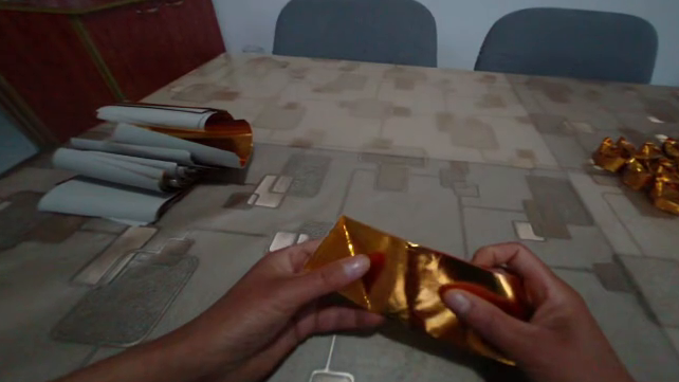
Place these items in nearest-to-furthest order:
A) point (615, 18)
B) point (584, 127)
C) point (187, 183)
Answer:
point (187, 183) → point (584, 127) → point (615, 18)

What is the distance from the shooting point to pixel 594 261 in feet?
1.065

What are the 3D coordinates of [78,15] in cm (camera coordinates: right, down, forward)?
(-80.4, -71.0, 97.0)

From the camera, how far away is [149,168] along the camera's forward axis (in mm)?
347

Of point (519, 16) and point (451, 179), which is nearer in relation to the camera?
point (451, 179)

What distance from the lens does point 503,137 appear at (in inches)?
18.69

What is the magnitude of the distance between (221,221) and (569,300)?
301 mm

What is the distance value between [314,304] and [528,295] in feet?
0.466

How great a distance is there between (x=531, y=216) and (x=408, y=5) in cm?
67.2

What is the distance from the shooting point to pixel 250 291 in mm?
239

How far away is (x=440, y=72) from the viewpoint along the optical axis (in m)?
0.659

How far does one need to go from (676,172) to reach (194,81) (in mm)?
767

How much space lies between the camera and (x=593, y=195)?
383mm

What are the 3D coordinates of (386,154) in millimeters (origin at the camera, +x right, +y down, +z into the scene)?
(64, -67, 446)

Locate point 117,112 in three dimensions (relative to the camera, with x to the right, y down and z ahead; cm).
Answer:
(-25.5, -12.3, 40.0)

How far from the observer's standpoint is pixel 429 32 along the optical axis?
69.6cm

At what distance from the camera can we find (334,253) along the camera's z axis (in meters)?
0.262

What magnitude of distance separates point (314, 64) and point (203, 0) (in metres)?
1.311

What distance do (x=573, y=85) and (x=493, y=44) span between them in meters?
0.215

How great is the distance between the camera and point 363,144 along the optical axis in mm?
462

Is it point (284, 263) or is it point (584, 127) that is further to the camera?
point (584, 127)

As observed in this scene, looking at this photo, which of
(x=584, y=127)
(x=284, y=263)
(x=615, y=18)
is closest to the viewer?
(x=284, y=263)
